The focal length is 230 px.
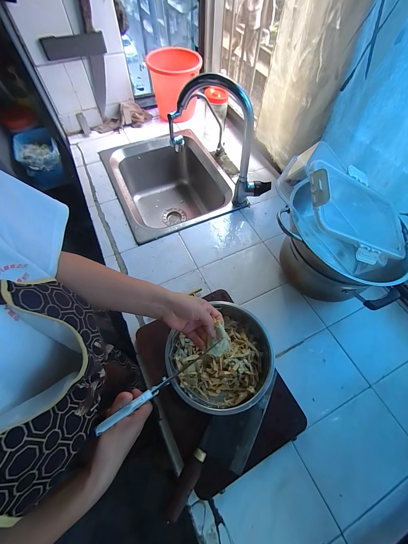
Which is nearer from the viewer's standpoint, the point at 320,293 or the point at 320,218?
the point at 320,218

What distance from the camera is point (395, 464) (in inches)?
17.85

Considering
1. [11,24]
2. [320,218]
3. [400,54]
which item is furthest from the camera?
[11,24]

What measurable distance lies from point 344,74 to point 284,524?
3.011 ft

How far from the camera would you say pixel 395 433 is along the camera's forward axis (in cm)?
47.7

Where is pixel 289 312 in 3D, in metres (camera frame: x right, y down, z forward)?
(0.224, 0.107, 0.604)

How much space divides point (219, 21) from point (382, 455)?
4.700 ft

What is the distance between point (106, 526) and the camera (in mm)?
886

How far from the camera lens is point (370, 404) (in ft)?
1.647

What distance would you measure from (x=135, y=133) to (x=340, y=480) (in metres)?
1.264

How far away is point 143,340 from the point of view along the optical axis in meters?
0.540

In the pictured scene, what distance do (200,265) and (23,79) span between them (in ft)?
3.729

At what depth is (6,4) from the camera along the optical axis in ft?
2.046

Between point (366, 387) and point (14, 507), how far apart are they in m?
0.627

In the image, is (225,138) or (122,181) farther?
(225,138)

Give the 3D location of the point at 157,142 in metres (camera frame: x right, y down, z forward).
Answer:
(-0.191, -0.526, 0.932)

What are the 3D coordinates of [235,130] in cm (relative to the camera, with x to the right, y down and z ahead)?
(13.3, -60.5, 98.2)

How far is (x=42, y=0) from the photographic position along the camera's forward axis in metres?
0.660

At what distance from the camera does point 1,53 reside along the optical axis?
89.9 cm

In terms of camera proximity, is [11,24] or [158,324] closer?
[158,324]

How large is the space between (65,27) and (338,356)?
4.044 ft

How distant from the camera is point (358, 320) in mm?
581

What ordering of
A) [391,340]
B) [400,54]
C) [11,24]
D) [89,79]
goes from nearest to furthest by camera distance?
[400,54] → [391,340] → [11,24] → [89,79]
